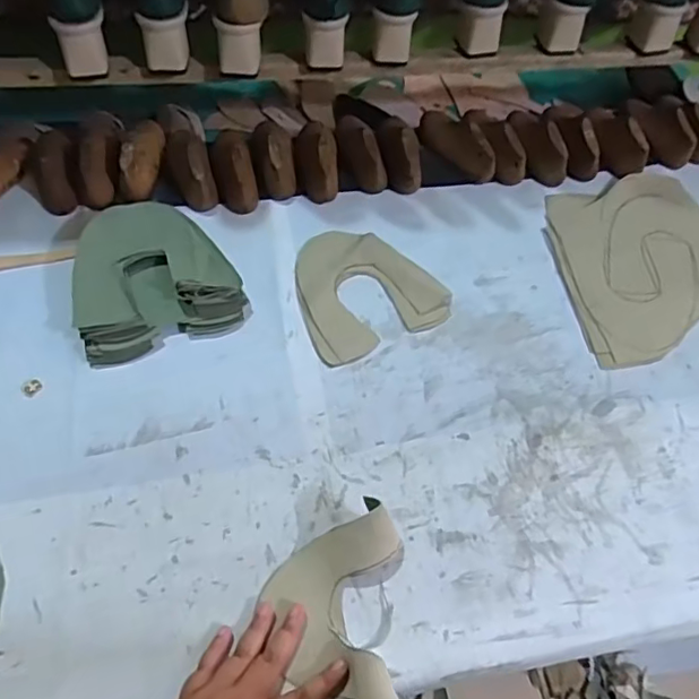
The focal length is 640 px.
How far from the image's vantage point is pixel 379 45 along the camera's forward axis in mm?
788

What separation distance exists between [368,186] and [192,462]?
1.337 feet

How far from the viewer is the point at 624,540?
1.953ft

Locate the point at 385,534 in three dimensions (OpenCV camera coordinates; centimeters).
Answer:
(3.0, 15.8, 54.6)

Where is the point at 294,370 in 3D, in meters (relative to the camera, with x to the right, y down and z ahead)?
(-0.058, 0.022, 0.675)

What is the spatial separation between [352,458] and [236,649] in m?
0.197

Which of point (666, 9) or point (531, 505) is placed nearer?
point (531, 505)

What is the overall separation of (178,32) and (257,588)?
0.618 m

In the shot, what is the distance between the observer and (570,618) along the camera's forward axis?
0.551 meters

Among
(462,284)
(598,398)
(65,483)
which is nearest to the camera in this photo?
(65,483)

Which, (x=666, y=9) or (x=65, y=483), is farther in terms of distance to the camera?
(x=666, y=9)

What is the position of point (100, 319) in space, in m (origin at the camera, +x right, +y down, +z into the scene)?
(-0.250, -0.030, 0.641)

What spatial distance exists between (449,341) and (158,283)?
32.7 cm

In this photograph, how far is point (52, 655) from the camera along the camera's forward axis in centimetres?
51.6

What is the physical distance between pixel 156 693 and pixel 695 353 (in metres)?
0.637

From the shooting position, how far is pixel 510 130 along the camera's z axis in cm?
82.6

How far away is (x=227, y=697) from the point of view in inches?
18.70

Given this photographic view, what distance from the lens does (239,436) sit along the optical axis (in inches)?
24.80

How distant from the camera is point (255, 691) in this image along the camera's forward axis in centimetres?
47.9

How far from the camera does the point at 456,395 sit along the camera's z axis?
2.201 ft

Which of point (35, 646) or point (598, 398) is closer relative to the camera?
point (35, 646)

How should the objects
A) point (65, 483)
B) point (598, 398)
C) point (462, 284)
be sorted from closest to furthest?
point (65, 483) → point (598, 398) → point (462, 284)

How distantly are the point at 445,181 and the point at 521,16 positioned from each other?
1.657 ft
